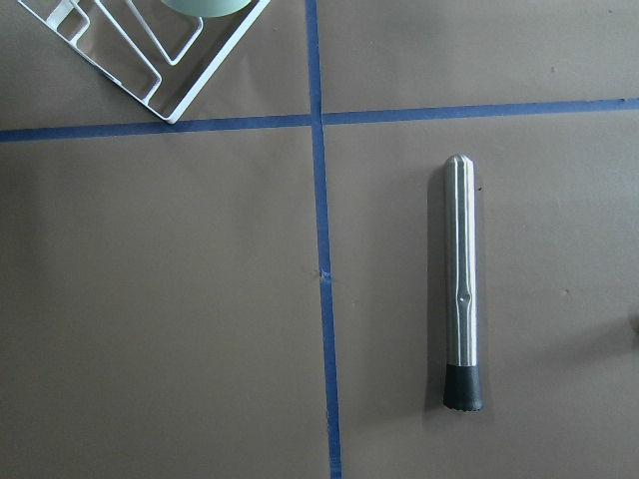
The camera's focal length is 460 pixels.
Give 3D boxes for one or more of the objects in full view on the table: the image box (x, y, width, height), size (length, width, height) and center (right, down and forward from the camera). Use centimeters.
1. stainless steel muddler: [443, 155, 40, 256], [20.6, 2.7, 2.4], [11.6, 3.4, 38.5] cm

